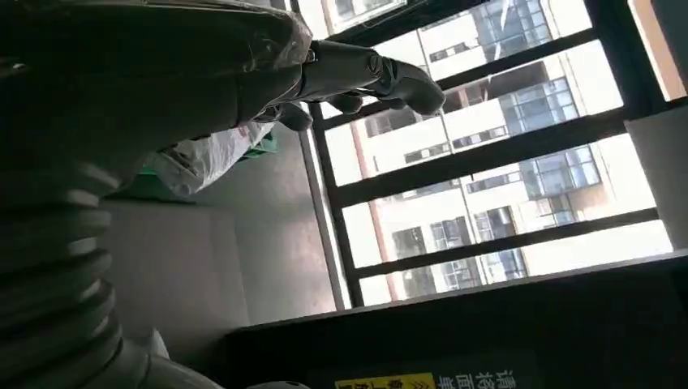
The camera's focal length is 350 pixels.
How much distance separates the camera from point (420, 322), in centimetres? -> 30.0 centimetres.
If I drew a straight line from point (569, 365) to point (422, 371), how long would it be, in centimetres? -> 11.2 centimetres.
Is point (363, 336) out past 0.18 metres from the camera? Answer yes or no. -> Yes.
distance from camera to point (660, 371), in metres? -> 0.241 metres.
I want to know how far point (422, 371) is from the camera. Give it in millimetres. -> 295 millimetres.
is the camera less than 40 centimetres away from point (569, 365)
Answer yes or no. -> Yes.
